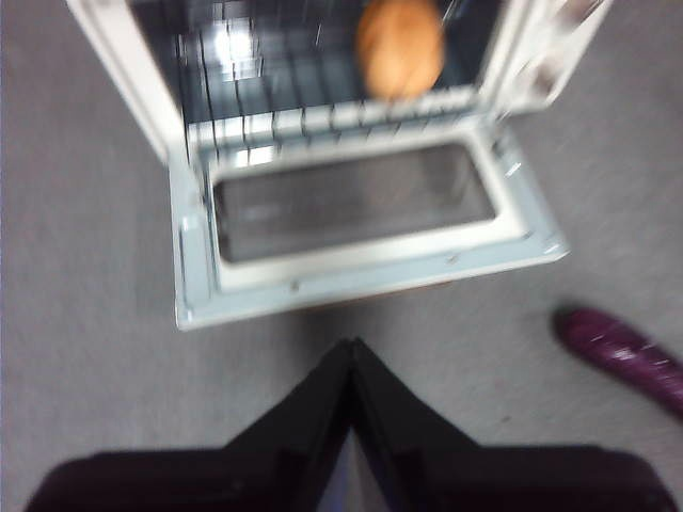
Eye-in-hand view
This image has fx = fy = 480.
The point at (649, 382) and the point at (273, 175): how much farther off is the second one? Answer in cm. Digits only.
10.5
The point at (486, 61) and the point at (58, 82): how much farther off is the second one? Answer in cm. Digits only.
9.4
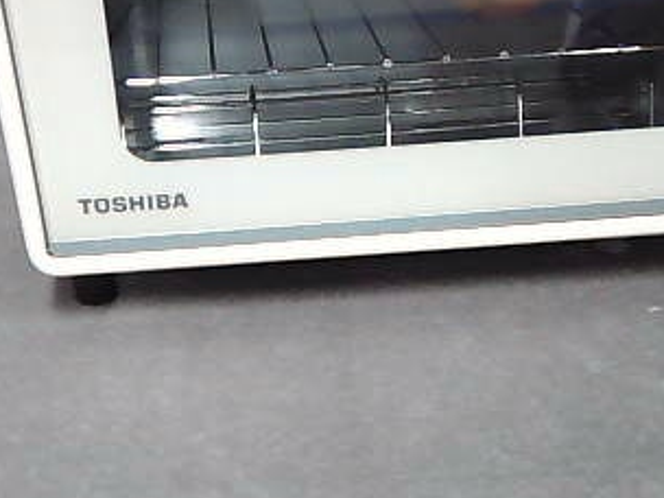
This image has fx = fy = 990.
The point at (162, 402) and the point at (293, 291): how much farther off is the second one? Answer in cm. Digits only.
7.0
